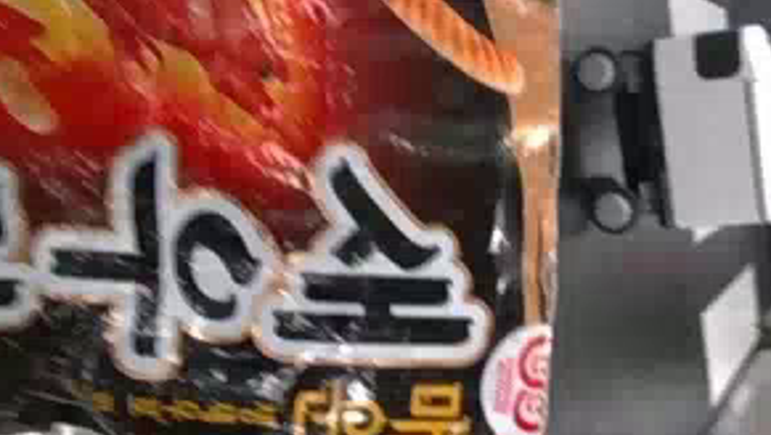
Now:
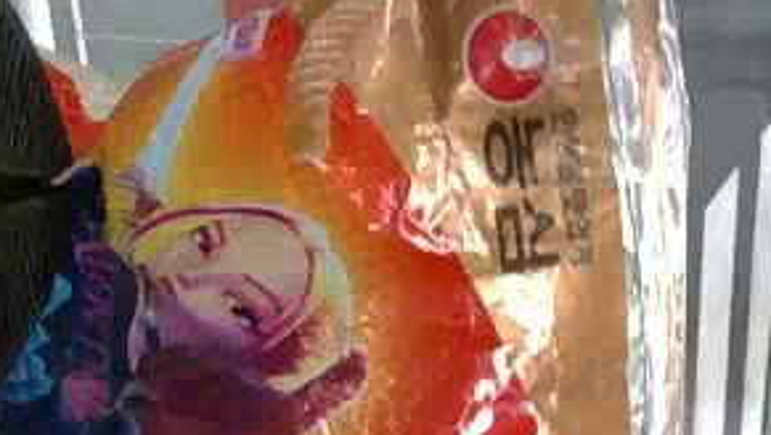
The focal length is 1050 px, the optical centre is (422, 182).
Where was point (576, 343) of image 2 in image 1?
out of view
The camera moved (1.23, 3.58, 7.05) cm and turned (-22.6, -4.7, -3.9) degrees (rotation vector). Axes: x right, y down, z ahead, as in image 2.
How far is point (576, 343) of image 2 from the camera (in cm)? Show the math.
Same point in image 1: out of view, so can't triangulate
Depth ≈ 16.6 cm
